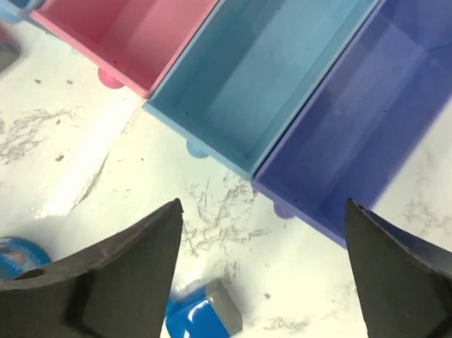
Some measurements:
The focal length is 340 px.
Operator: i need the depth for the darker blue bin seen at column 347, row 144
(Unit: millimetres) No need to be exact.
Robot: roughly 278 mm
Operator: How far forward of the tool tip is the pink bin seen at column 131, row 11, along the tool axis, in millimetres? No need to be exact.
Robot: roughly 168 mm
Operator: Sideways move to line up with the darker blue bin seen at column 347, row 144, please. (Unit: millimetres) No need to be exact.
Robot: right by 70 mm
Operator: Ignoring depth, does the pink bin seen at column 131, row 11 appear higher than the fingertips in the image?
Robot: yes
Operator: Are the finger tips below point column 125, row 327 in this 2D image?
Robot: no
